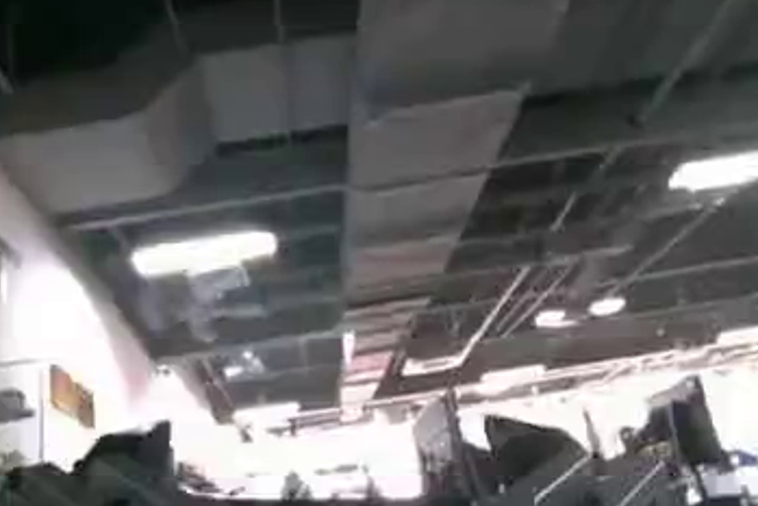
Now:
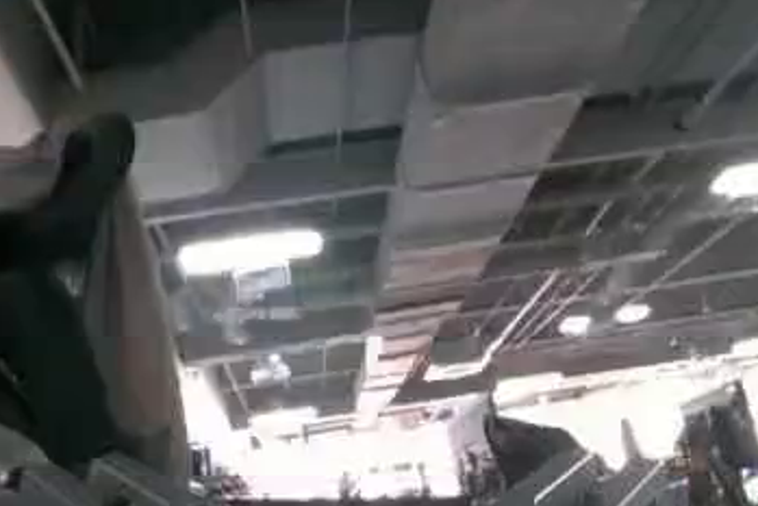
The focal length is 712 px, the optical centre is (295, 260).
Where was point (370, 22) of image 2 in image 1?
[307, 24]
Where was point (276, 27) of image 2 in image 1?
[212, 29]
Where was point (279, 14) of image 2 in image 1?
[214, 16]
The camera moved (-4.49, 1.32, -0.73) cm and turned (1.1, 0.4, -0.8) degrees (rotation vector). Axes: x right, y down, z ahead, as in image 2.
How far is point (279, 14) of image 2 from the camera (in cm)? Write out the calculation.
In image 1: (214, 16)
Lens distortion: small
Corrected for the turn = (214, 16) rotated by (-1.1, -0.4, 0.8) degrees = (213, 30)
Parallax in x = 213 − 279 = -66 px
Pixels from centre = 213 − 295 = -82 px
Depth = (focal length × move right − pixels from centre × move ahead) ÷ parallax = (712 × (-4.49) − (-82) × (-0.73)) ÷ (-66) = (-3196.88 − 59.86) ÷ (-66) = -3256.74 ÷ (-66) = 49.3 cm
